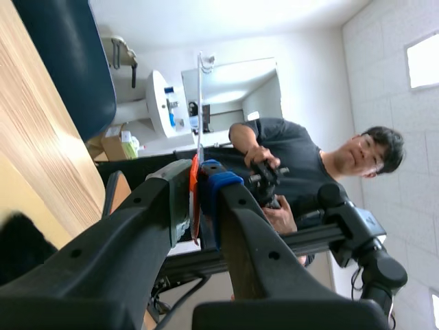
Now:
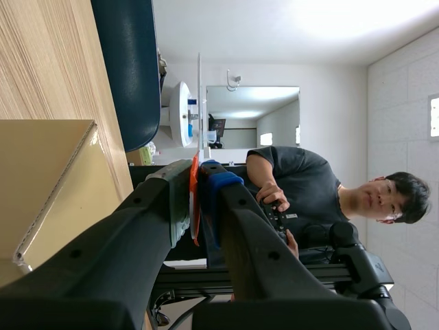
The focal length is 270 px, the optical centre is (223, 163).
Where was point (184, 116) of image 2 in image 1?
[163, 106]
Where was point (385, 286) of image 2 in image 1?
[378, 238]
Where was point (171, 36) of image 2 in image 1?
[135, 25]
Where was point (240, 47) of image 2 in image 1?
[208, 26]
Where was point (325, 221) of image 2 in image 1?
[313, 185]
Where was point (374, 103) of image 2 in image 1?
[352, 63]
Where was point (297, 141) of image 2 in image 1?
[283, 116]
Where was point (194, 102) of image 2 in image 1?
[171, 89]
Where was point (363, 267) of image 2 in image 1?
[354, 223]
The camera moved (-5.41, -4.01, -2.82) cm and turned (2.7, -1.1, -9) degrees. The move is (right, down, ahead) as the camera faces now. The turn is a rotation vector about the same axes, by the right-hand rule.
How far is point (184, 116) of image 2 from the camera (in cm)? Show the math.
Same point in image 1: (163, 106)
Lens distortion: small
With the camera's turn undone = (163, 106) rotated by (-2.7, 1.1, 9) degrees = (177, 111)
Disparity in x = 177 − 184 = -7 px, too small to triangulate
Depth by eye ≈ 235.8 cm
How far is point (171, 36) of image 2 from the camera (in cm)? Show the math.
Same point in image 1: (135, 25)
Lens distortion: small
With the camera's turn undone = (135, 25) rotated by (-2.7, 1.1, 9) degrees = (164, 30)
Disparity in x = 164 − 171 = -7 px, too small to triangulate
Depth by eye ≈ 210.3 cm
